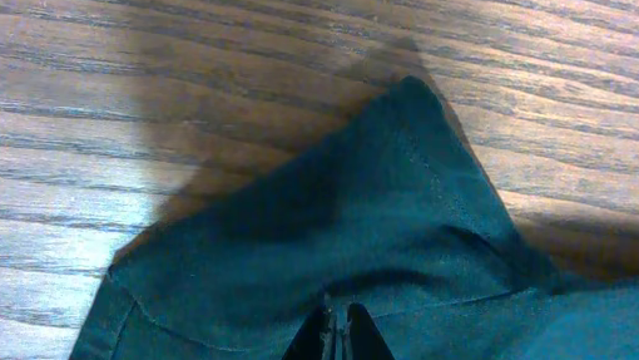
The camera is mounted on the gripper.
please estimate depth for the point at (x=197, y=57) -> I'd say 10.7 cm.
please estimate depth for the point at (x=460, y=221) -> I'd say 12.8 cm.
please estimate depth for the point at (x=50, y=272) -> I'd say 11.5 cm.
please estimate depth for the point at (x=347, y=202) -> I'd say 11.9 cm.
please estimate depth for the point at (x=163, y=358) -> I'd say 12.7 cm.
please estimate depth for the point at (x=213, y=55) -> I'd say 10.7 cm.
